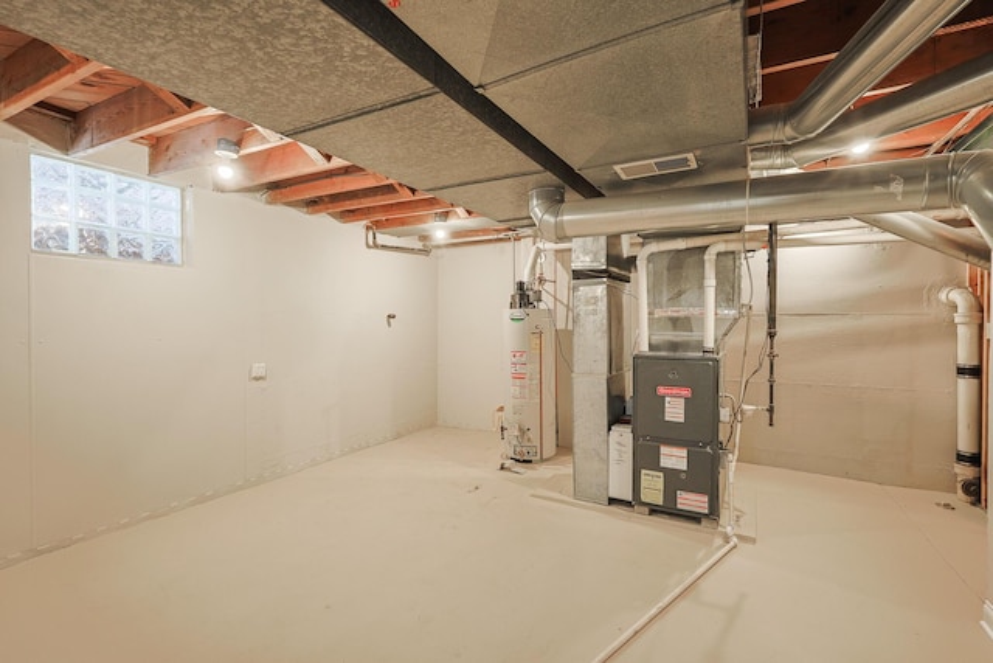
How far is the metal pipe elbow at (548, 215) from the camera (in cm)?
245.3
